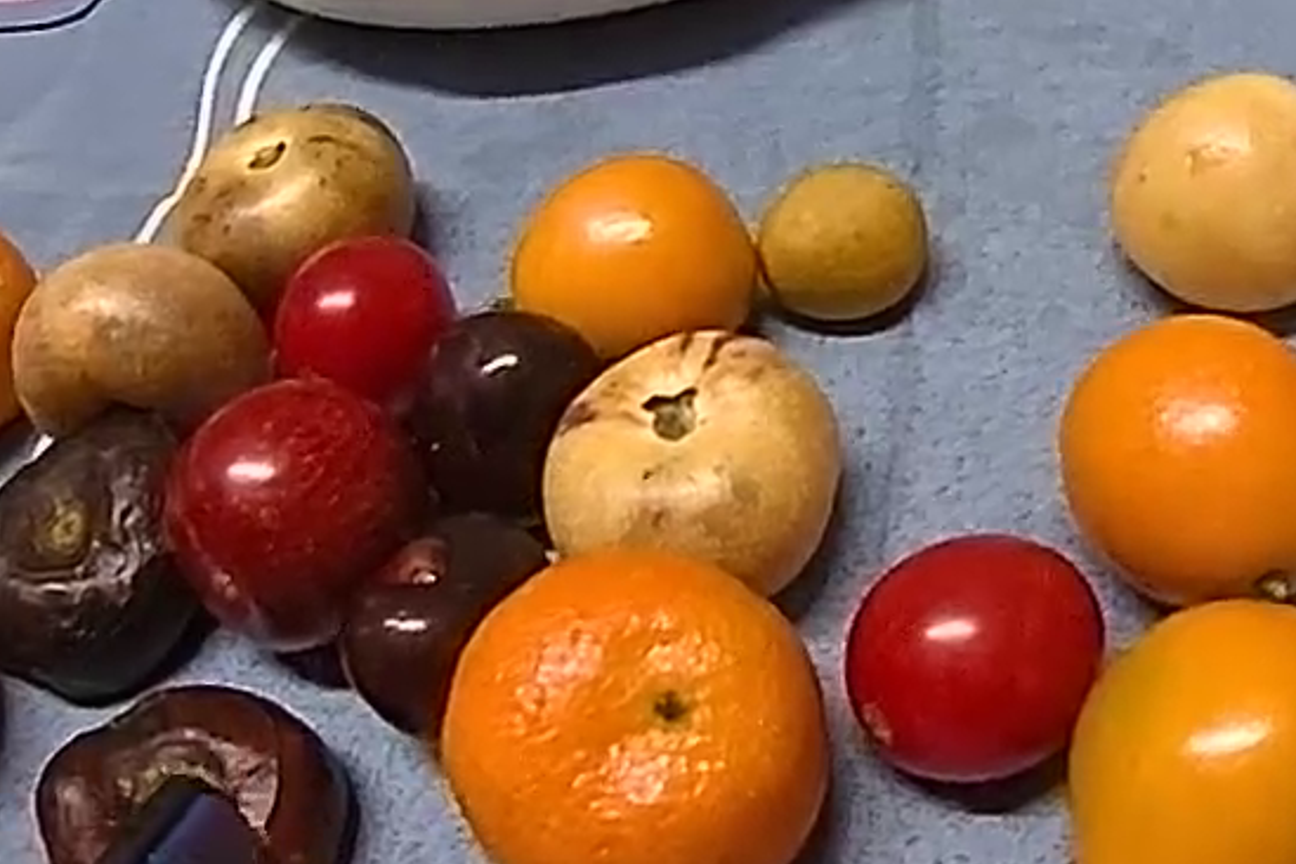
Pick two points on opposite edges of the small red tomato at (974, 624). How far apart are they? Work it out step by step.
Actual size ≈ 3.0 cm
Endpoints: (974, 537), (974, 784)
Apparent size = 784 − 537 = 247 px
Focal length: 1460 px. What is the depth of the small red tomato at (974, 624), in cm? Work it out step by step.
Depth = focal length × actual size ÷ apparent size = 1460 × 3.0 ÷ 247 = 17.7 cm
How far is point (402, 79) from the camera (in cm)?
30.7
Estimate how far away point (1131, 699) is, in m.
0.15
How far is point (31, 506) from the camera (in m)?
0.20
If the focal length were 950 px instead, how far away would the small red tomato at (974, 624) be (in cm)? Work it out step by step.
Depth = focal length × actual size ÷ apparent size = 950 × 3.0 ÷ 247 = 11.5 cm
